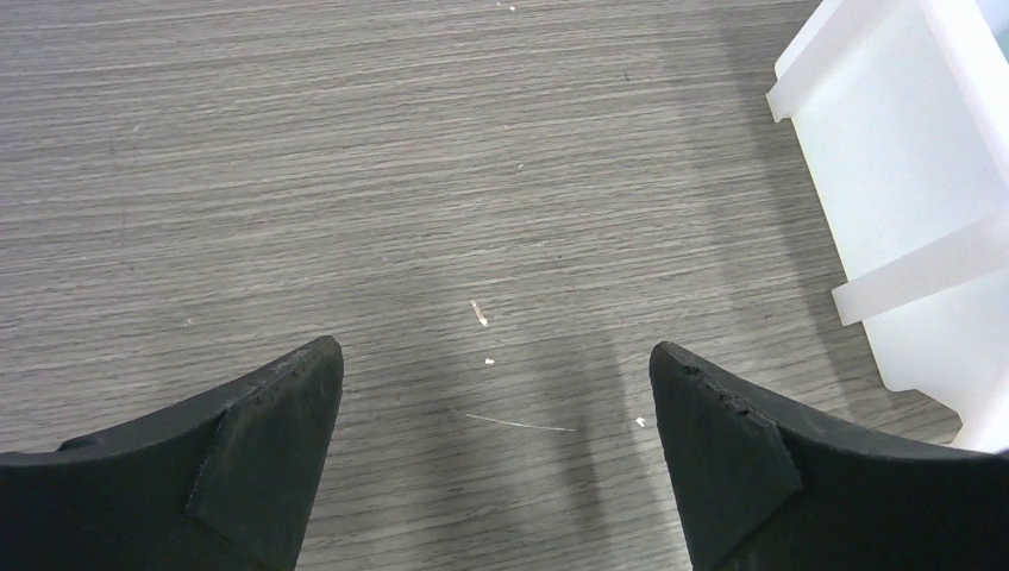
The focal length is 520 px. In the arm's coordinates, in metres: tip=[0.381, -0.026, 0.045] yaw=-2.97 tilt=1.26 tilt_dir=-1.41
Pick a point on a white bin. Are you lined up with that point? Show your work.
White bin: pixel (891, 89)
Going straight down, the gripper lands at: (492, 374)
Error right in the picture ≈ 0.127 m
Error up in the picture ≈ 0.082 m
Picture right, in the arm's axes = (cos(yaw), sin(yaw)) = (cos(-2.97), sin(-2.97)) = (-0.985, -0.171)
Picture up, in the arm's axes = (-sin(yaw), cos(yaw)) = (0.171, -0.985)
Move = error right × picture right + error up × picture up = 0.127 × (-0.985, -0.171) + 0.082 × (0.171, -0.985) = (-0.111, -0.102) m
Goal = tip + move = (0.381, -0.026) + (-0.111, -0.102) = (0.270, -0.128) m
Distance to move = √((-0.111)² + (-0.102)²) = 0.151 m
Lined up (within 0.02 m)? 0.151 ≥ 0.02, so no
